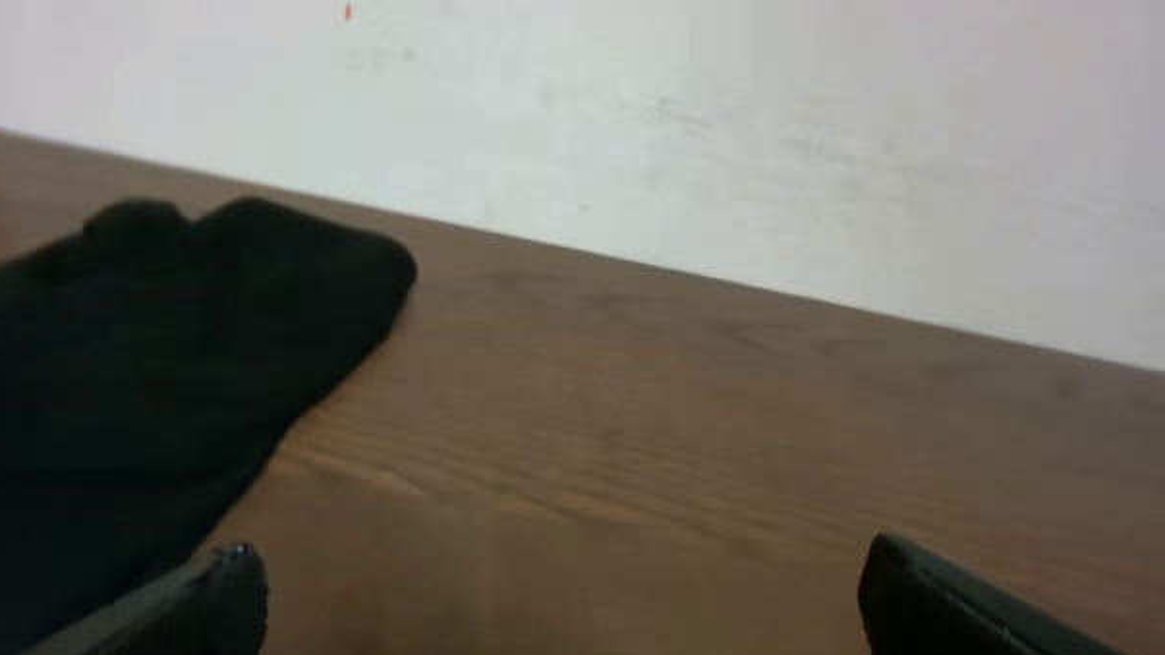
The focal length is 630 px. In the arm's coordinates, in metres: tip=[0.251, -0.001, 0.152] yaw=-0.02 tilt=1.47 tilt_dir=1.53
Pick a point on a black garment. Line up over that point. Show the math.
Black garment: at (136, 354)
Spot straight below the gripper: below the picture
Error right in the picture: about -0.180 m
Error up in the picture: about 0.193 m
Picture right, in the arm's axes = (cos(yaw), sin(yaw)) = (cos(-0.02), sin(-0.02)) = (1.000, -0.020)
Picture up, in the arm's axes = (-sin(yaw), cos(yaw)) = (0.020, 1.000)
Move = error right * picture right + error up * picture up = -0.180 * (1.000, -0.020) + 0.193 * (0.020, 1.000) = (-0.176, 0.197) m
New position = tip + move = (0.251, -0.001) + (-0.176, 0.197) = (0.075, 0.196) m
Distance to move = sqrt((-0.176)^2 + 0.197^2) = 0.264 m
Lined up already (within 0.02 m)? 0.264 >= 0.02, so no
